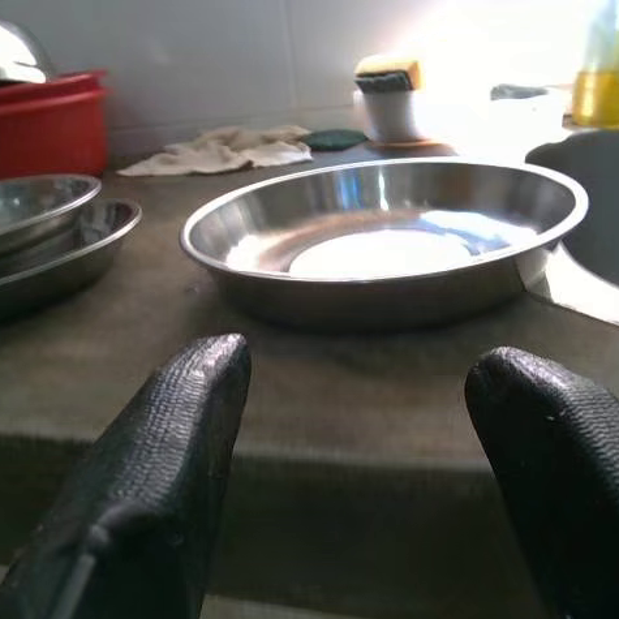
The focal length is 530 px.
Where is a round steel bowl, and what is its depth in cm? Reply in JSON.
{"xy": [404, 241], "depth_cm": 29.0}
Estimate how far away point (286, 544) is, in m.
0.173
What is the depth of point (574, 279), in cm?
23.2
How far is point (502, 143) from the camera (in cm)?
51.4
